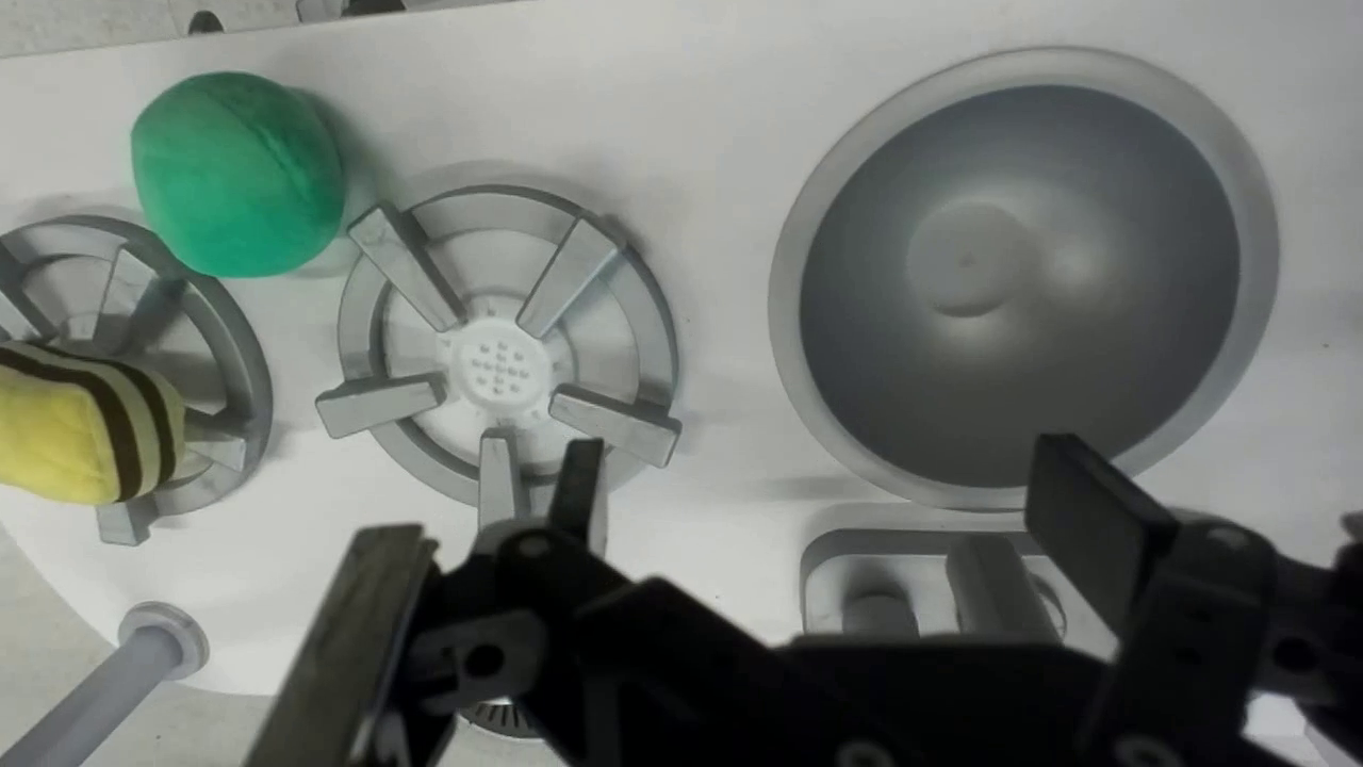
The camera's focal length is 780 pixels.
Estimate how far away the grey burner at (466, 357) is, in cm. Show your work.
Real size ≈ 13.8 cm
Edge pixels: (343, 383), (668, 316)
Size in the image = √((668 − 343)² + (383 − 316)²) = 332 px
Depth = focal length × real size / size in the image = 780 × 13.8 / 332 = 32.4 cm
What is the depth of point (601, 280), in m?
0.292
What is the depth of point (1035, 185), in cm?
26.6
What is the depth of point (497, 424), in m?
0.324
